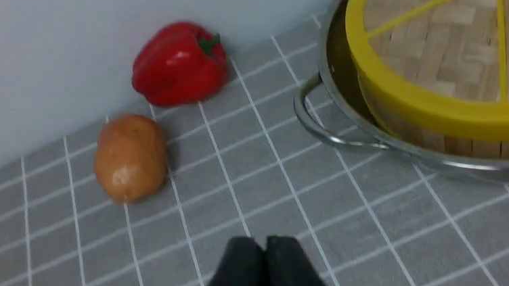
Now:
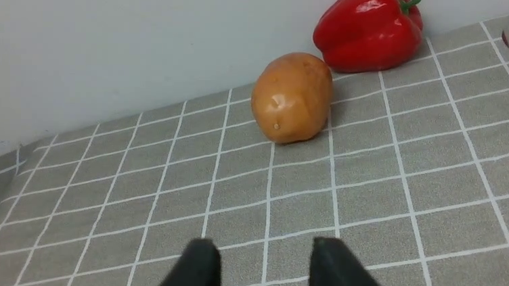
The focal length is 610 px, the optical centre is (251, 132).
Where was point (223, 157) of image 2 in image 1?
[80, 222]
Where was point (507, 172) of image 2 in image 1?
[317, 201]
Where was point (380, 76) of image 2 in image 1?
[200, 107]
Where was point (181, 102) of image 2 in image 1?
[18, 159]
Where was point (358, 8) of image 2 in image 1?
[169, 62]
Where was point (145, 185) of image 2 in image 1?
[14, 265]
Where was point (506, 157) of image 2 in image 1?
[315, 187]
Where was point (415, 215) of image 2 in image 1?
hidden
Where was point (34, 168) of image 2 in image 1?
out of view
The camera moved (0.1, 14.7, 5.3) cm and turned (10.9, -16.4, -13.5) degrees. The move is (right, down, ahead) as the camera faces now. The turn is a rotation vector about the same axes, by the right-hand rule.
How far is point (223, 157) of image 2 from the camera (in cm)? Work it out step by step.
Same point in image 1: (80, 222)
Lens distortion: small
Without the rotation = (80, 222) rotated by (-10.9, 16.4, 13.5) degrees = (225, 316)
Shift in y = 316 - 157 = 159 px
Pixels from centre = 316 - 132 = 184 px
Depth = (focal length * move down - pixels from centre * move ahead) / shift = (610 * 14.7 - 184 * 5.3) / 159 = (8967 - 975.2) / 159 = 7991.8 / 159 = 50.3 cm
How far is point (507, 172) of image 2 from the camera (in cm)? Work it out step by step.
Same point in image 1: (317, 201)
Lens distortion: small
Without the rotation = (317, 201) rotated by (-10.9, 16.4, 13.5) degrees = (475, 370)
Shift in y = 370 - 172 = 198 px
Pixels from centre = 370 - 132 = 238 px
Depth = (focal length * move down - pixels from centre * move ahead) / shift = (610 * 14.7 - 238 * 5.3) / 198 = (8967 - 1261.4) / 198 = 7705.6 / 198 = 38.9 cm
